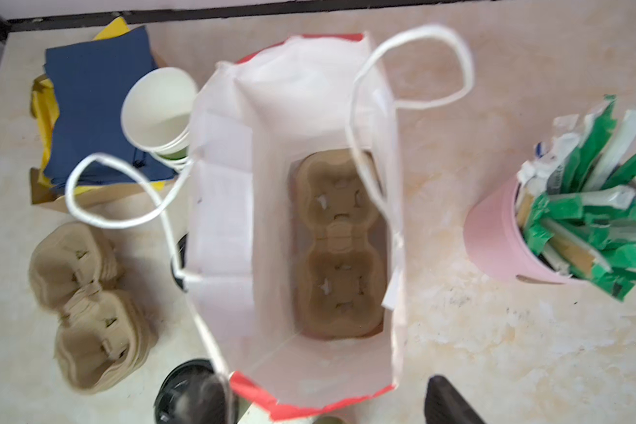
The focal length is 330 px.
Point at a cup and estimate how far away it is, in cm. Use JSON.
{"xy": [160, 97], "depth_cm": 36.9}
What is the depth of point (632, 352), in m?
0.371
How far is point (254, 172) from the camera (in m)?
0.268
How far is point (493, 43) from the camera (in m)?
0.473
